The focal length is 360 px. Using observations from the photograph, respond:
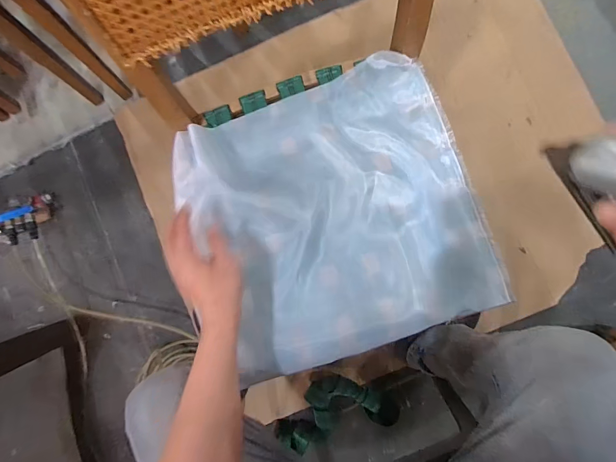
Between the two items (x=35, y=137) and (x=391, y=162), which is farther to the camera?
(x=35, y=137)

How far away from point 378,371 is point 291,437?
0.926 ft

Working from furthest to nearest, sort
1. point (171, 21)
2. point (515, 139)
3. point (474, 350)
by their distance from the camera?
point (515, 139), point (474, 350), point (171, 21)

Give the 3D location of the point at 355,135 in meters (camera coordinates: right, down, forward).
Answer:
(0.079, -0.157, 0.593)

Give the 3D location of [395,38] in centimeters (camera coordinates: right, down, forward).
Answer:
(14.3, -31.5, 58.8)

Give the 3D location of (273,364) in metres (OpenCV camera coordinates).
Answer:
(-0.054, 0.208, 0.558)

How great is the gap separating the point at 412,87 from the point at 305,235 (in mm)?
304

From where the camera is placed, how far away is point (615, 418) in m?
0.443

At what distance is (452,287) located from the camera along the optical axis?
1.825ft

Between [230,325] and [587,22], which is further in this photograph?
[587,22]

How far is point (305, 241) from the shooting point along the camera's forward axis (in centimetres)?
58.3

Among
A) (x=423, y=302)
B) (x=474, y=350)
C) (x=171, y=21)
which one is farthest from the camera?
(x=474, y=350)

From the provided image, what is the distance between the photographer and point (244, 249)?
583mm

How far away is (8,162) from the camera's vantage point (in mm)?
1096

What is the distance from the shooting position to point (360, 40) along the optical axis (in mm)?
1080

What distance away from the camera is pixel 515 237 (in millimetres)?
968

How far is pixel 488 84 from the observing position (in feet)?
3.347

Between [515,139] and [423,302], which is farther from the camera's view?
[515,139]

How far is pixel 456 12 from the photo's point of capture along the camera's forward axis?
103.0 centimetres

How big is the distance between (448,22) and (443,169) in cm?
69.3

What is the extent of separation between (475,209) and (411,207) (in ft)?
0.342

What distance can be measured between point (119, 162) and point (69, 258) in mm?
315

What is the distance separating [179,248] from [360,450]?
0.804 metres
